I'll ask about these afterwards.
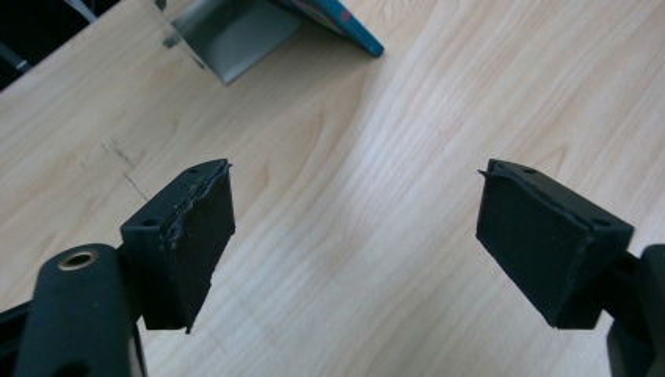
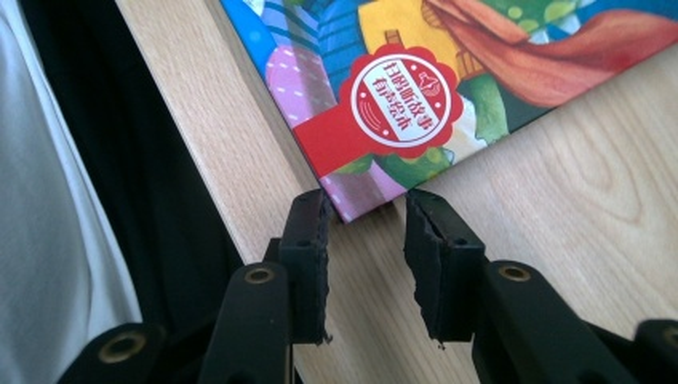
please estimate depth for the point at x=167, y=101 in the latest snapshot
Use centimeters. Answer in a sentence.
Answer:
Looking through the camera, the point at x=167, y=101 in the latest snapshot is about 12.0cm away.
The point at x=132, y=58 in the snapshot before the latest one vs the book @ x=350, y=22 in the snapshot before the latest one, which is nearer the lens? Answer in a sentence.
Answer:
Checking the point at x=132, y=58 in the snapshot before the latest one against the book @ x=350, y=22 in the snapshot before the latest one, the one with less depth is the book @ x=350, y=22 in the snapshot before the latest one.
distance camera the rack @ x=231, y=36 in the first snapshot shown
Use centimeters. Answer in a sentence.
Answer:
Measured from the camera, the rack @ x=231, y=36 in the first snapshot shown is 29.1cm away.
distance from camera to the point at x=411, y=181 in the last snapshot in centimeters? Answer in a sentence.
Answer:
The camera depth at the point at x=411, y=181 in the last snapshot is 9.3cm.
